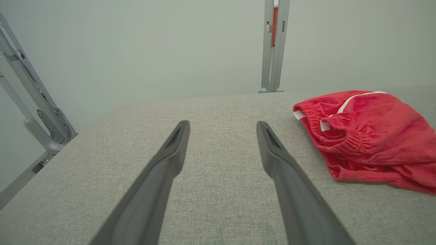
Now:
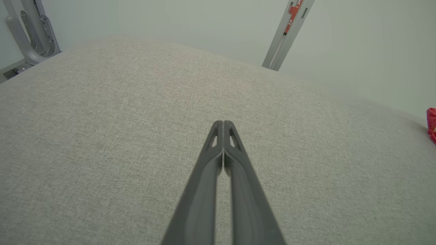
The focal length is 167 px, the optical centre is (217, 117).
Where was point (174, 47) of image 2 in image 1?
[166, 106]
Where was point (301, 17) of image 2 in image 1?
[282, 31]
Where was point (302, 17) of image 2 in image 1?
[283, 30]
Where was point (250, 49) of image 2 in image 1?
[244, 75]
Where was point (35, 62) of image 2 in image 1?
[56, 151]
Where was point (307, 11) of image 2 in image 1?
[285, 23]
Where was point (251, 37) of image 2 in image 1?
[240, 65]
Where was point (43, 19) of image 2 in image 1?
[56, 111]
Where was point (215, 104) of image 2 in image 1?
[214, 162]
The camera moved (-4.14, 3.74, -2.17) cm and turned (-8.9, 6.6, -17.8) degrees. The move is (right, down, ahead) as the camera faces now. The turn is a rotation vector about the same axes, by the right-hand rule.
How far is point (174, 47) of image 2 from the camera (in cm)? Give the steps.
In image 1: (166, 106)
Lens distortion: small
Without the rotation = (166, 106) rotated by (8.9, -6.6, 17.8) degrees = (153, 59)
Parallax in x = 153 − 174 = -21 px
Pixels from centre = 153 − 217 = -64 px
Depth = (focal length × move right − pixels from centre × move ahead) ÷ parallax = (167 × (-4.14) − (-64) × (-2.17)) ÷ (-21) = (-691.38 − 138.88) ÷ (-21) = -830.26 ÷ (-21) = 39.5 cm
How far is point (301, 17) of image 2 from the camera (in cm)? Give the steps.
In image 1: (282, 31)
Lens distortion: small
Without the rotation = (282, 31) rotated by (8.9, -6.6, 17.8) degrees = (293, 24)
Parallax in x = 293 − 301 = -8 px, too small to triangulate
Depth ≈ 60.2 cm
